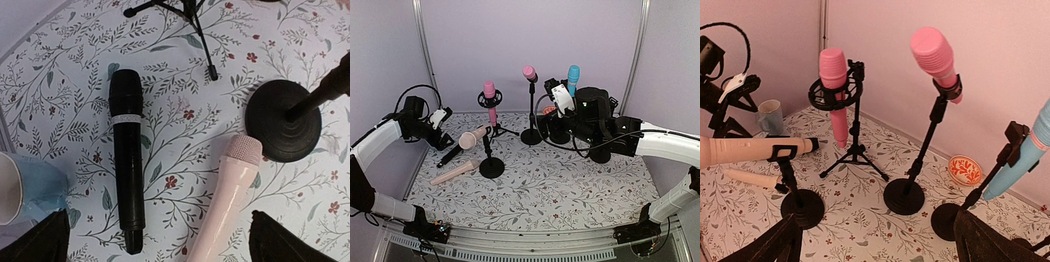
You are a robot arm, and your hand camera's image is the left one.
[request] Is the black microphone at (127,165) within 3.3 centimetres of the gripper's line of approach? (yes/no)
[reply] no
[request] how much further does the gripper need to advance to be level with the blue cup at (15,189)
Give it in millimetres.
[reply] 107 millimetres
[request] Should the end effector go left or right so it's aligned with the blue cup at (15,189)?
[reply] left
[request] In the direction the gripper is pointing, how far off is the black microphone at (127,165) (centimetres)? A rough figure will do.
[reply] 14 centimetres
